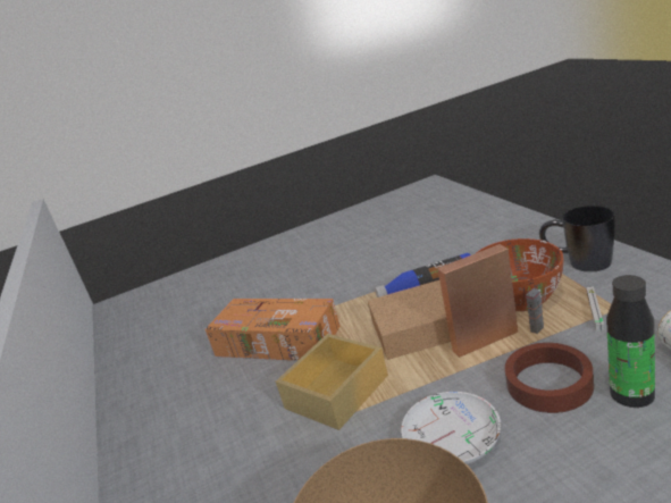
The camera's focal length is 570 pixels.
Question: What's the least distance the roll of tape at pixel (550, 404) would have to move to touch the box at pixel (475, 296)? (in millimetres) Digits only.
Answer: 55

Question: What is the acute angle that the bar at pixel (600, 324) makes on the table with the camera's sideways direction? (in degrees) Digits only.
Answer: 75

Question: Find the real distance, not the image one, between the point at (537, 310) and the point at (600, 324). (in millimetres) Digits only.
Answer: 77

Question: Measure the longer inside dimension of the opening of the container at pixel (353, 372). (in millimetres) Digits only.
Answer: 96

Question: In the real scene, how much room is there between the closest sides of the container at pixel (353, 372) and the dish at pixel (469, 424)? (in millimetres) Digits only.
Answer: 72

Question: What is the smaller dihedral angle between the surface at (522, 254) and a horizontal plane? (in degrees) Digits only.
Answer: 74

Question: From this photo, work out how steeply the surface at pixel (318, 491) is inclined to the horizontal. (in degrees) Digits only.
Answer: 84

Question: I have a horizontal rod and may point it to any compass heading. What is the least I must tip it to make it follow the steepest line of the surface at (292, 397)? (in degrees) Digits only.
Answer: 90

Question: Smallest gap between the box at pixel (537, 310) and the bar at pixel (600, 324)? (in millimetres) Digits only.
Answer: 62

